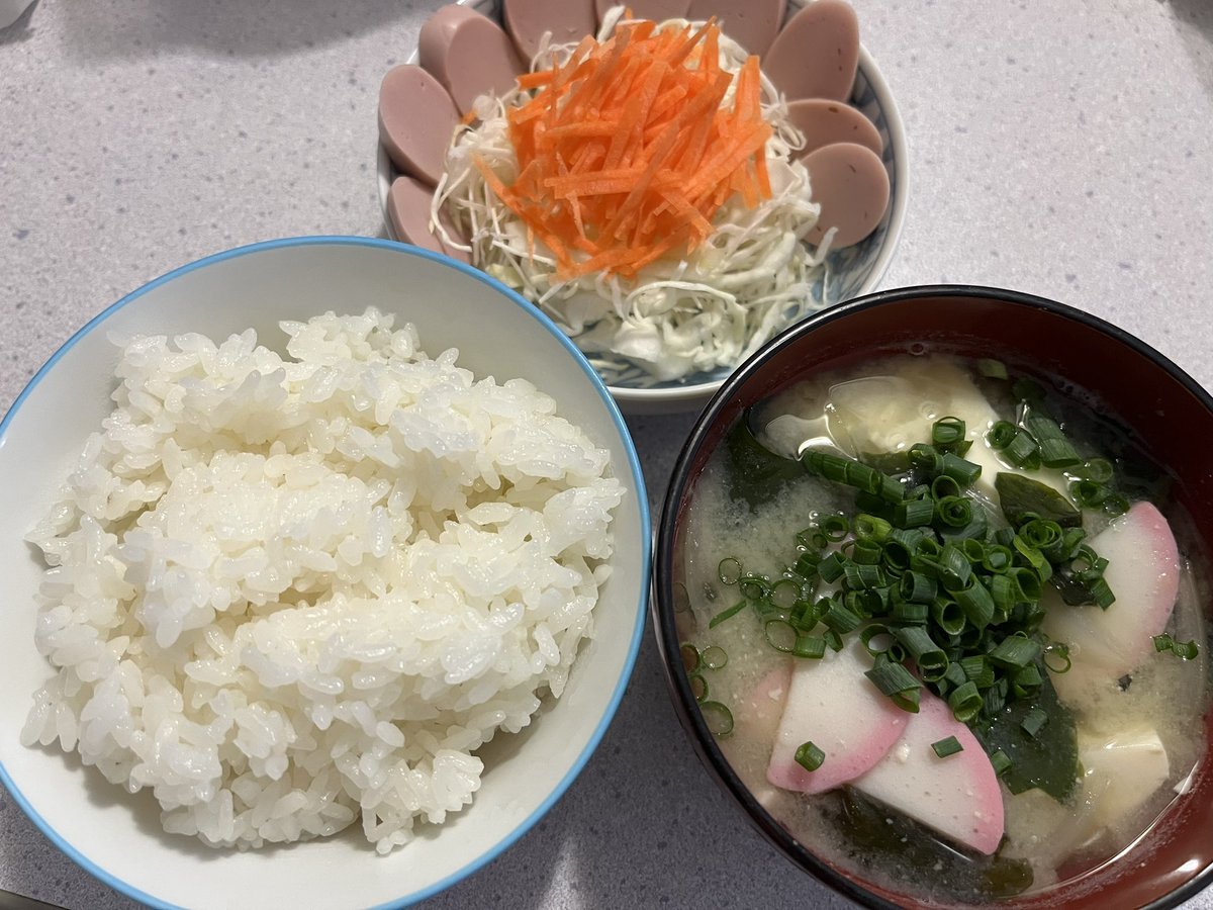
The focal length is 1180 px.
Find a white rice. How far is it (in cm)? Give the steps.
Location: (313, 581)
Endpoints: (36, 698), (604, 460)
Apparent span = sqrt((604 - 36)^2 + (698 - 460)^2) = 616 px
Physical span: about 11.4 cm
Distance from the camera = focal length * physical span / apparent span = 1180 * 11.4 / 616 = 21.8 cm
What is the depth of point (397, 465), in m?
0.224
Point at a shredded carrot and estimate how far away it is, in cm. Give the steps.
Location: (633, 148)
Endpoints: (522, 218), (757, 68)
Apparent span = sqrt((757 - 522)^2 + (218 - 68)^2) = 279 px
Physical span: about 6.4 cm
Distance from the camera = focal length * physical span / apparent span = 1180 * 6.4 / 279 = 27.1 cm
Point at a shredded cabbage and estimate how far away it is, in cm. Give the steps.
Location: (671, 287)
Endpoints: (435, 200), (820, 302)
Apparent span = sqrt((820 - 435)^2 + (302 - 200)^2) = 398 px
Physical span: about 9.4 cm
Distance from the camera = focal length * physical span / apparent span = 1180 * 9.4 / 398 = 27.9 cm
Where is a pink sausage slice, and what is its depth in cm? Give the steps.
Location: (416, 121)
Endpoints: (405, 65), (427, 182)
Apparent span = sqrt((427 - 405)^2 + (182 - 65)^2) = 119 px
Physical span: about 2.8 cm
Distance from the camera = focal length * physical span / apparent span = 1180 * 2.8 / 119 = 27.8 cm
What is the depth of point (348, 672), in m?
0.210
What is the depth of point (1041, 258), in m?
0.310
